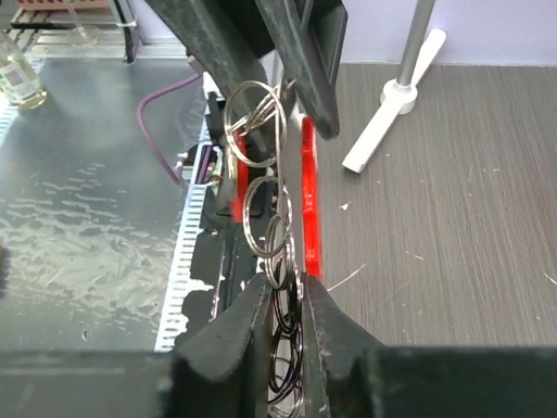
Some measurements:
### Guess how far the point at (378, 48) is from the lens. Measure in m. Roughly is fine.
0.84 m

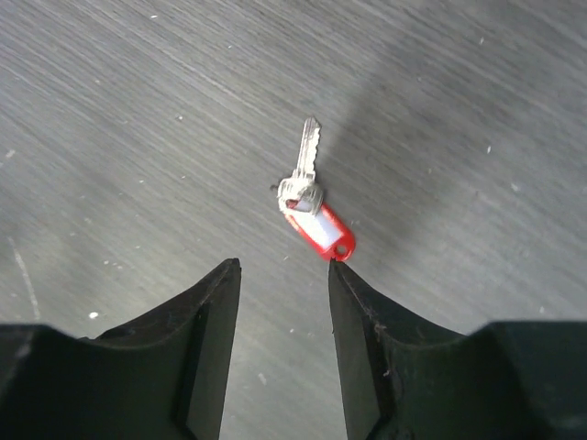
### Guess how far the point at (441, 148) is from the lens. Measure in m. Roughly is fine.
0.17 m

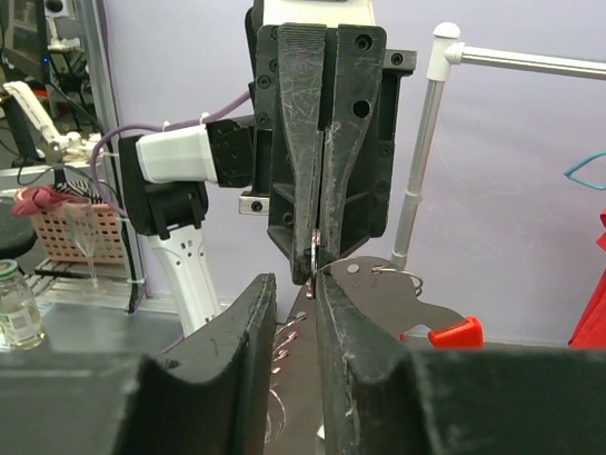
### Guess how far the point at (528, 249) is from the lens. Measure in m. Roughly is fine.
0.83 m

